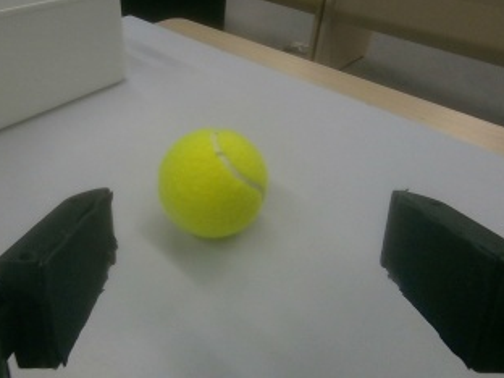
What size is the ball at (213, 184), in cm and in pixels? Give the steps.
Real size ≈ 6.3 cm
Endpoints: (213, 130), (213, 238)
Apparent size = 238 - 130 = 108 px
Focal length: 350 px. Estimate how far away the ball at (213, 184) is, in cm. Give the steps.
Depth = focal length · real size / apparent size = 350 · 6.3 / 108 = 20.4 cm
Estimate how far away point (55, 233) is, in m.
0.070
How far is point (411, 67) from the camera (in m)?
2.027
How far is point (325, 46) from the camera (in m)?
1.723
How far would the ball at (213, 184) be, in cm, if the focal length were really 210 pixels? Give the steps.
Depth = focal length · real size / apparent size = 210 · 6.3 / 108 = 12.2 cm
